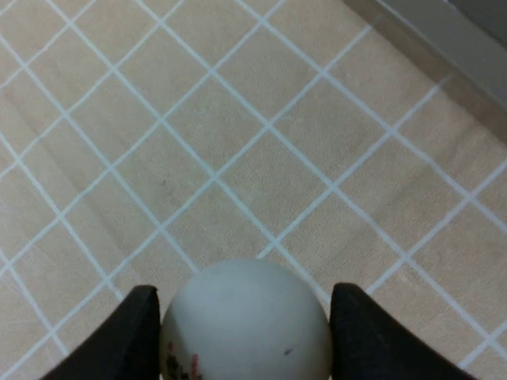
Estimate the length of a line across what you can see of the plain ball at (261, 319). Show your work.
Real size ~ 3.5 cm
Edge pixels: (163, 319), (326, 319)
Size in the image = 326 - 163 = 163 px
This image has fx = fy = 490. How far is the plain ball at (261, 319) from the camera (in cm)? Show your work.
Depth = focal length * real size / size in the image = 490 * 3.5 / 163 = 10.5 cm
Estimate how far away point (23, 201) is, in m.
0.288
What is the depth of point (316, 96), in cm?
25.7
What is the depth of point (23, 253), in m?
0.279
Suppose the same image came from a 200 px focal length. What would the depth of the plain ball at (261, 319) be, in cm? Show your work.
Depth = focal length * real size / size in the image = 200 * 3.5 / 163 = 4.3 cm
